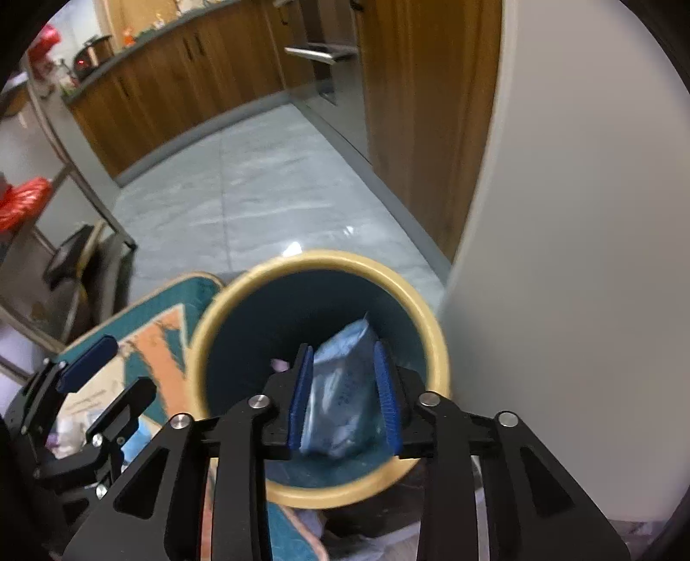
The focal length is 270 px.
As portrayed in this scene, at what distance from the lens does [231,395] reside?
279 millimetres

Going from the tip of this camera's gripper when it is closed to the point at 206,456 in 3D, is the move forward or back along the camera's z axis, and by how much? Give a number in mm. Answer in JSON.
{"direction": "back", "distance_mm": 65}

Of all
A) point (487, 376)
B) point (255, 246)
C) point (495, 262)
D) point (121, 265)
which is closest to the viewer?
point (495, 262)

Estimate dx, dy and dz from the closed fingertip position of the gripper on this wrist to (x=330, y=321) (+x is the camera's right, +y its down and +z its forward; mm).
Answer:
(-22, 15, 254)

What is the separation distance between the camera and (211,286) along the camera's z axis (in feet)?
1.152

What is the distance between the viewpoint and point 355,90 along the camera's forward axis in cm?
48.4

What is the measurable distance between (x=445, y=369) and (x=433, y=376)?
0.041ft

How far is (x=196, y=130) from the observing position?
3.799 ft

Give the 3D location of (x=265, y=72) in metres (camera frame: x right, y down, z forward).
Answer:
(-0.439, -1.166, 1.062)

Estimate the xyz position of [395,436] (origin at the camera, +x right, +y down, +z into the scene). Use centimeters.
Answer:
(1.5, 4.5, 6.9)

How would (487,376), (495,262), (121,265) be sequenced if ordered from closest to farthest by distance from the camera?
1. (495,262)
2. (487,376)
3. (121,265)

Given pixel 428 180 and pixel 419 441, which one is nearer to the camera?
pixel 419 441

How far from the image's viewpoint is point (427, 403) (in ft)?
0.246

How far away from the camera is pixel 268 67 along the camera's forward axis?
3.422 feet

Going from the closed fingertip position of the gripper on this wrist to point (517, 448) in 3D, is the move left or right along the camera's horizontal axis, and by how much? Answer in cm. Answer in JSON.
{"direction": "right", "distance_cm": 4.7}

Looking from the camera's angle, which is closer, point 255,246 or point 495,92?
point 495,92

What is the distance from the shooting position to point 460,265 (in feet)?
0.754

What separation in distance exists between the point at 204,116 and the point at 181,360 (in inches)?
57.67

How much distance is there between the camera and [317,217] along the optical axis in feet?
2.312

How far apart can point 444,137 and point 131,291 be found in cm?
95.0

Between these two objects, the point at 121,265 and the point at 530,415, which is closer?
the point at 530,415

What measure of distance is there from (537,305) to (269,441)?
0.175 m

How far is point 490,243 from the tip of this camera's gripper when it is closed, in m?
0.133

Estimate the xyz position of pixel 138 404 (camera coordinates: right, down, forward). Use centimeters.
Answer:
(-10.9, 6.3, 9.8)

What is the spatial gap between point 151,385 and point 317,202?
69.7cm

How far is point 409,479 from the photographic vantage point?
0.359 metres

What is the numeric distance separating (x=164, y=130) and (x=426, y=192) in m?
1.505
